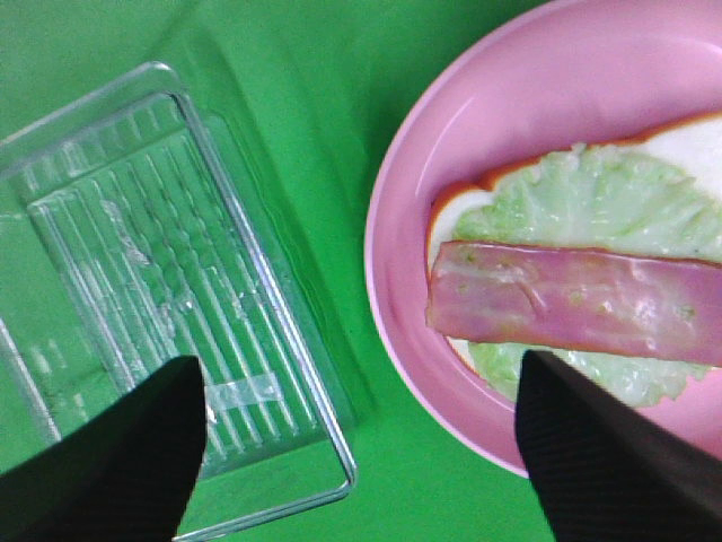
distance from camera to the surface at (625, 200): 223 millimeters
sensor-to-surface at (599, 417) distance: 89 millimeters
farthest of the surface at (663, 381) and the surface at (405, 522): the surface at (405, 522)
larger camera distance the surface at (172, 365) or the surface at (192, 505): the surface at (192, 505)
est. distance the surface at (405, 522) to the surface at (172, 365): 233 millimeters
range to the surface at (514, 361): 247 millimeters
